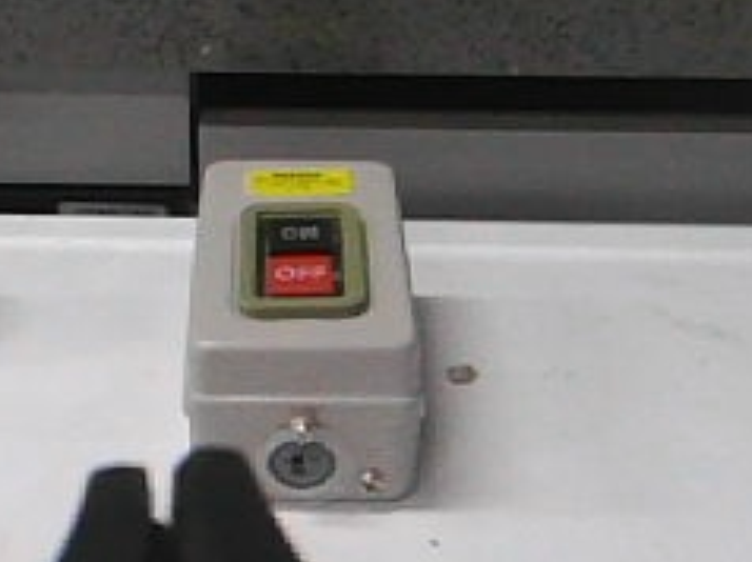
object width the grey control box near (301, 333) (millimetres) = 55
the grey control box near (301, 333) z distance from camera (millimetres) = 381
